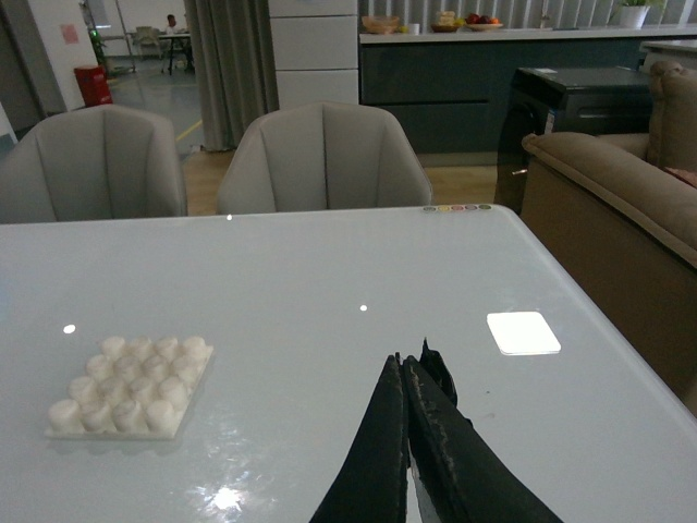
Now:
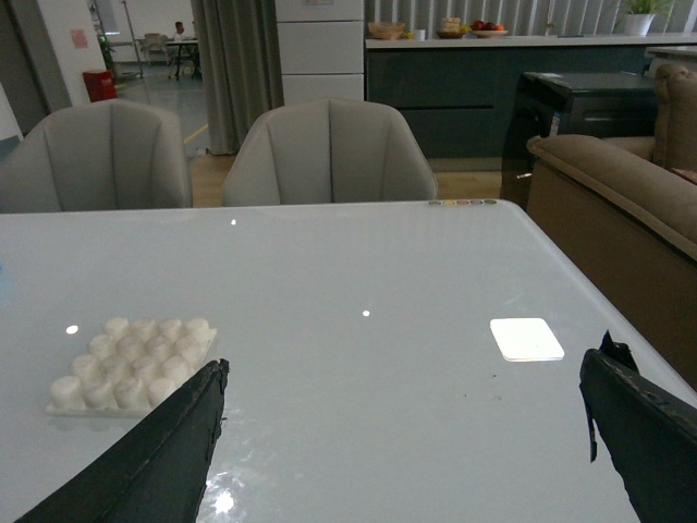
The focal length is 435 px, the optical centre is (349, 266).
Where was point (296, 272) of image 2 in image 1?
[292, 284]
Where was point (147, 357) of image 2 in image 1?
[144, 379]
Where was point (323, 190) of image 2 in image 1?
[318, 194]
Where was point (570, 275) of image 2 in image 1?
[563, 284]
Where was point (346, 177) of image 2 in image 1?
[341, 181]
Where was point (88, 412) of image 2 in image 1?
[87, 435]
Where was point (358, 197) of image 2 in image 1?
[353, 201]
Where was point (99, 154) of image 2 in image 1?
[92, 160]
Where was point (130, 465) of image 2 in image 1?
on the gripper
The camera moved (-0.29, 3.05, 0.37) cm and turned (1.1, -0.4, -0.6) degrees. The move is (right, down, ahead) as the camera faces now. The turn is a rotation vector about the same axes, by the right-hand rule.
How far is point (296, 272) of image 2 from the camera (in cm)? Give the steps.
In image 1: (292, 284)
Lens distortion: small
With the camera's turn undone = (292, 284) rotated by (-1.1, 0.4, 0.6) degrees = (295, 292)
Parallax in y = 292 - 272 = 20 px
Pixels from centre = 292 - 266 = 26 px
Depth = (focal length × move down - pixels from centre × move ahead) / parallax = (435 × 3.05 - 26 × 0.37) / 20 = (1326.75 - 9.62) / 20 = 1317.13 / 20 = 65.9 cm
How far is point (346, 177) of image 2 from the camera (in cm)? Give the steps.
In image 1: (341, 181)
Lens distortion: small
With the camera's turn undone = (341, 181) rotated by (-1.1, 0.4, 0.6) degrees = (345, 190)
Parallax in y = 190 - 177 = 13 px
Pixels from centre = 190 - 266 = -76 px
Depth = (focal length × move down - pixels from centre × move ahead) / parallax = (435 × 3.05 - (-76) × 0.37) / 13 = (1326.75 - (-28.12)) / 13 = 1354.87 / 13 = 104.2 cm
